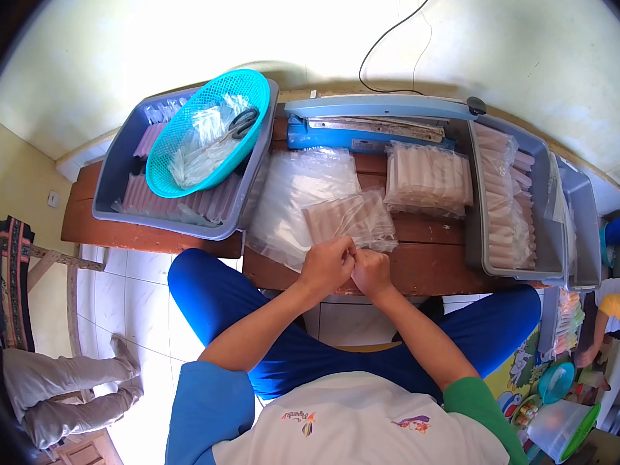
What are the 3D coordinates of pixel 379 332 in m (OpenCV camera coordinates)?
(0.230, 0.332, 0.717)

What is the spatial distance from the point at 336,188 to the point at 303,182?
3.04 inches

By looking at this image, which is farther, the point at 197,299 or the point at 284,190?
the point at 284,190

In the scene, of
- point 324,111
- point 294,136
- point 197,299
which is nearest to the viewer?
point 197,299

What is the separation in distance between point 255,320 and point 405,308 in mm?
269

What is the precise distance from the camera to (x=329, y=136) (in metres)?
0.51

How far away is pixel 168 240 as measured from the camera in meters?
0.54

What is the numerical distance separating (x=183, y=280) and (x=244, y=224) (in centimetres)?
18.6

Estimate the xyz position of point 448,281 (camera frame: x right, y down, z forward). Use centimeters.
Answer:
(31.2, 11.0, 46.3)

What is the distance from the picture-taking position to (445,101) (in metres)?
0.37

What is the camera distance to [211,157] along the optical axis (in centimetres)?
45.2

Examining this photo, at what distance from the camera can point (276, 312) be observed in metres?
0.37

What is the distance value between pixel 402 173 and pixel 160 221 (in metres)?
0.48

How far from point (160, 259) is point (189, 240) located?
510 mm

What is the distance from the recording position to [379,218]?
19.03 inches

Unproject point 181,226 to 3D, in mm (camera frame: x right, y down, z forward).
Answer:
(-235, -12, 389)

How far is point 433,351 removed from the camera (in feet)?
1.09

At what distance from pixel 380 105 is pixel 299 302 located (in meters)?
0.39

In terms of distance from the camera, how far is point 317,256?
0.39m

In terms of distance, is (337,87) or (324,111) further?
(337,87)

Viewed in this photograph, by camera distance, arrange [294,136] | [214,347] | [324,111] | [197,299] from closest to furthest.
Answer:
[214,347] < [197,299] < [324,111] < [294,136]

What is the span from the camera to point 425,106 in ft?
1.24

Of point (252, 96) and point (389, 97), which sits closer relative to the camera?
point (389, 97)
